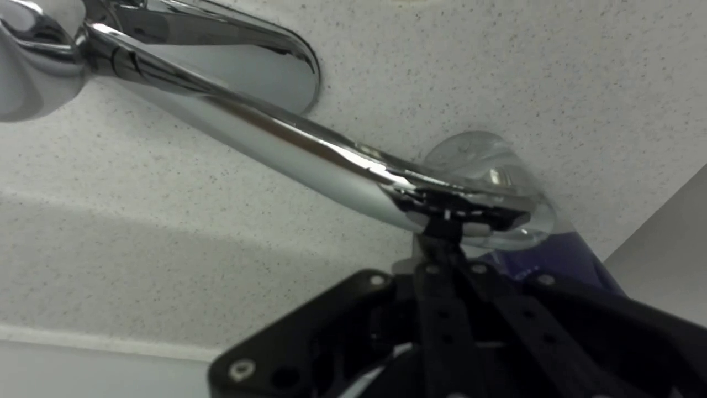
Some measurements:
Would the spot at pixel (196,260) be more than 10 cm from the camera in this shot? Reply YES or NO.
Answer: YES
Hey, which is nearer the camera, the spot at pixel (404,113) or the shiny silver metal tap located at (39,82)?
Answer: the shiny silver metal tap located at (39,82)
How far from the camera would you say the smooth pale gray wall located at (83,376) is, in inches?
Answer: 9.0 in
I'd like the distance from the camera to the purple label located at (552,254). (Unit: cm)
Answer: 21.2 cm
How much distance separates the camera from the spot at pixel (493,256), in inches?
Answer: 8.7 in
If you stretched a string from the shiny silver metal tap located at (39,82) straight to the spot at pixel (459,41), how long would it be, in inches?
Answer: 8.2 in
